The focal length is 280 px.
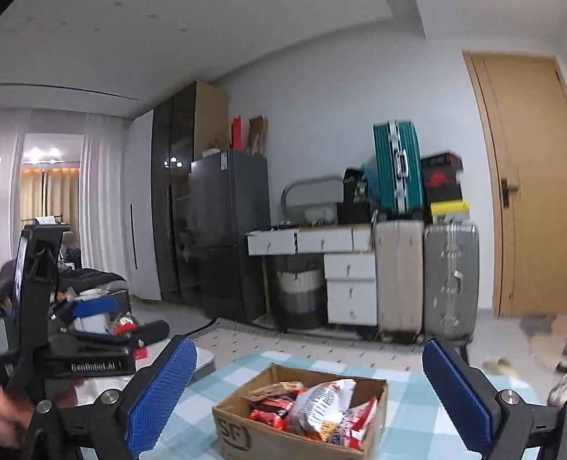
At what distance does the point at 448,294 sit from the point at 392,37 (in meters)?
2.508

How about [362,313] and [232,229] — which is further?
[232,229]

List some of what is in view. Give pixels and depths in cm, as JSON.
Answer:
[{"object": "cardboard box", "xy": [297, 454], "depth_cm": 25.4}, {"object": "white-and-red chip bag", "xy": [324, 405], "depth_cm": 30.7}]

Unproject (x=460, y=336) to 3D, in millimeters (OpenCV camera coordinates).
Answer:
(1220, 712, 1516)

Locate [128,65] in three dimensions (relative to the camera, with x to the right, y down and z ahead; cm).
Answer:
(-189.5, -202.8, 251.0)

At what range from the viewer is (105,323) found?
96.9 cm

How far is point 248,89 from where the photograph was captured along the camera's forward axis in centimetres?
306.0

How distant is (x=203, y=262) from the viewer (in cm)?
282.3

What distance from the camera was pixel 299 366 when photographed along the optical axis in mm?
667

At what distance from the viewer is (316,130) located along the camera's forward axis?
2622 millimetres

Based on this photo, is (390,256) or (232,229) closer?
(390,256)

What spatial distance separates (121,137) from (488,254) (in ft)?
16.276

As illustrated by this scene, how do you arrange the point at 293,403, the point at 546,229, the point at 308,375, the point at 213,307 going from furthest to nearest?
the point at 213,307, the point at 546,229, the point at 308,375, the point at 293,403

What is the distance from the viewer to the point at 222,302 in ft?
8.776

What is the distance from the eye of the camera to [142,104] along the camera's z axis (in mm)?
3468

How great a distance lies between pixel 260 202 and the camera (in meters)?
2.748

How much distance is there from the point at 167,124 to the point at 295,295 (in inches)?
107.85

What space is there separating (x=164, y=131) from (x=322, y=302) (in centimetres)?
289.2
